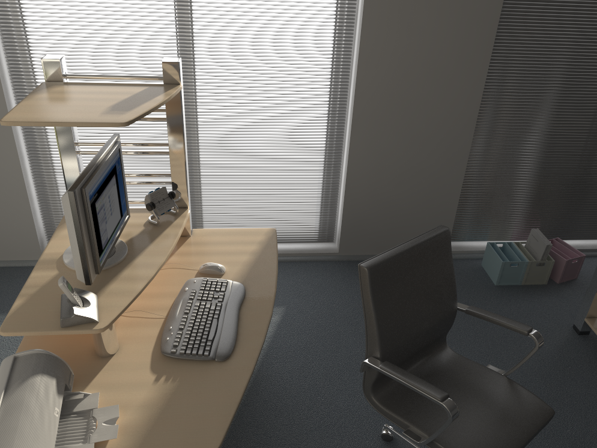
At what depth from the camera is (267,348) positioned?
9.79 feet

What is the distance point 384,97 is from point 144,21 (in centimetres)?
147

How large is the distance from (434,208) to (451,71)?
3.05 ft

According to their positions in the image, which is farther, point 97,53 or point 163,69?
point 97,53

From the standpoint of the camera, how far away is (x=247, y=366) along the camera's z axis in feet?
6.13

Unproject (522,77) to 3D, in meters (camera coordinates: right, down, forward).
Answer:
(1.40, -0.91, 3.31)

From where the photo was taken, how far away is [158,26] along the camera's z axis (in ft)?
9.72

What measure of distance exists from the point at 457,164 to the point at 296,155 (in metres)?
1.07

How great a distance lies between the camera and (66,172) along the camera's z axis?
7.76 ft

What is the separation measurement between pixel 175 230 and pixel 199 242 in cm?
23

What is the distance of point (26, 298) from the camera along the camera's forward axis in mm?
1885

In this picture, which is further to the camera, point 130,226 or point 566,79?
point 566,79

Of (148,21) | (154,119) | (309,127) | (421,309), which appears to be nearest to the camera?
(421,309)

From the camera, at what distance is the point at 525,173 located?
3664 mm

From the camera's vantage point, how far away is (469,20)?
3.04 metres

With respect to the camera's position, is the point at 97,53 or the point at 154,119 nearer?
the point at 154,119

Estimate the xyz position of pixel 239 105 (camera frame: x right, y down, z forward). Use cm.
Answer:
(-35, -71, 323)

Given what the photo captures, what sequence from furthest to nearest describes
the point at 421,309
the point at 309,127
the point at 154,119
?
the point at 309,127, the point at 154,119, the point at 421,309

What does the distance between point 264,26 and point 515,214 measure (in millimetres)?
2197

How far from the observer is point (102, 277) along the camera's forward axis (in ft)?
6.60

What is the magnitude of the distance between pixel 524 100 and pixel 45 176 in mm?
3067

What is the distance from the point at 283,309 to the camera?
129 inches

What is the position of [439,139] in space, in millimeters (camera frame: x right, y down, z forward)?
(904, -539, 3398)
